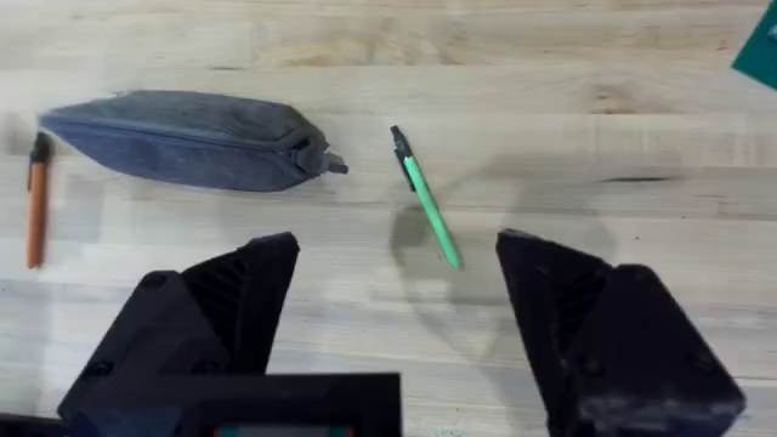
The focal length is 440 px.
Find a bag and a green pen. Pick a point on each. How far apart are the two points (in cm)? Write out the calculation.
Bag: pixel (182, 138), depth ≈ 36.8 cm
Green pen: pixel (426, 209), depth ≈ 41.6 cm
Gap in the image plane ≈ 21.4 cm
Depth gap = 41.6 - 36.8 = 4.8 cm
Straight-line distance = sqrt(gap in the image plane^2 + depth gap^2) = sqrt(21.4^2 + 4.8^2) = 21.9 cm
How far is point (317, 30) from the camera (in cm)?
43.1
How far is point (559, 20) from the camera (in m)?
0.40
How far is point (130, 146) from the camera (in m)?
0.38
